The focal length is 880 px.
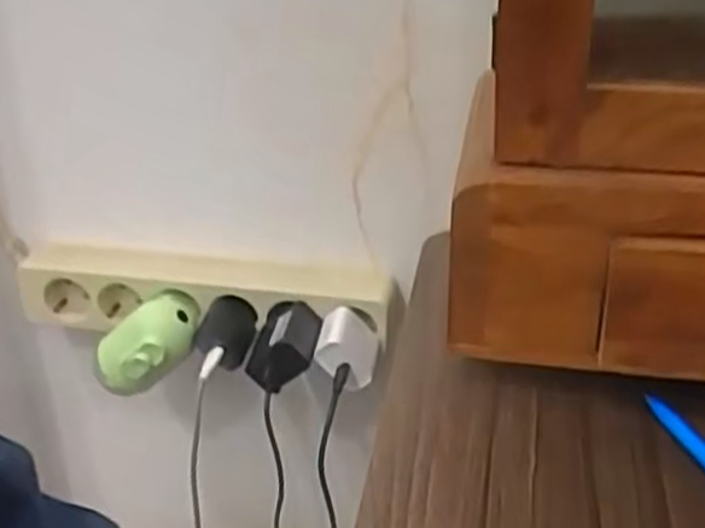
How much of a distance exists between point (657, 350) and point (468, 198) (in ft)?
0.37

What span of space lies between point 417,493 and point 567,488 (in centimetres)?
6.8

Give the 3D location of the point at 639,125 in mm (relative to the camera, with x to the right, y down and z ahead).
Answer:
(127, -61, 393)

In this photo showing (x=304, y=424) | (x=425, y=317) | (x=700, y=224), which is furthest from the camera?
(x=304, y=424)

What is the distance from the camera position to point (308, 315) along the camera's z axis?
0.65 metres

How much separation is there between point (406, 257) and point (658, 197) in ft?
0.93

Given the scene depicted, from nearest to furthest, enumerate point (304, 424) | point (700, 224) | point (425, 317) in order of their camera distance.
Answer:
point (700, 224)
point (425, 317)
point (304, 424)

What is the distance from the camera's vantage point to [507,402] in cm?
44.2

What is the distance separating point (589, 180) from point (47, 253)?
1.574ft

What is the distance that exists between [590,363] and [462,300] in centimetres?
7.1

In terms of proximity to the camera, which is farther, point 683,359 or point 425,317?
point 425,317

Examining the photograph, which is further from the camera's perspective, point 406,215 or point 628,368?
point 406,215

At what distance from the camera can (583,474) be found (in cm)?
40.6

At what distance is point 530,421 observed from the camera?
433 millimetres

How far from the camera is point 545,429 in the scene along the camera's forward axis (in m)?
0.43

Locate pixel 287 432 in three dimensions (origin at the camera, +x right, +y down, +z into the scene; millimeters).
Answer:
(-57, 148, 772)

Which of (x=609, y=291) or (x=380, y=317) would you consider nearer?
(x=609, y=291)

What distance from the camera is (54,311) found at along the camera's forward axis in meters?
0.71

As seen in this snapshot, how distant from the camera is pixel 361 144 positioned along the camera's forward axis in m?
0.59

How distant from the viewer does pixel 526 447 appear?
0.42m

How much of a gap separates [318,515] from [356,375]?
0.747ft

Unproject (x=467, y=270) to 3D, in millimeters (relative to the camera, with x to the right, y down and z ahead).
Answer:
(56, 3, 428)

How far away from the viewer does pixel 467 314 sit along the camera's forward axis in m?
0.44
